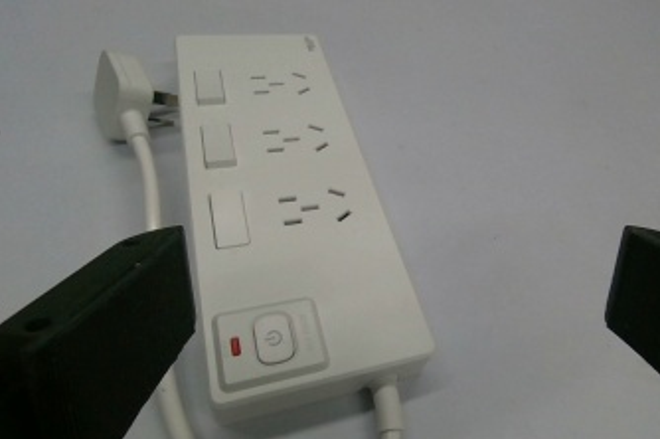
The distance from the camera to the power strip is 0.16 m.
The distance between the lens and the power button is 0.16 m.
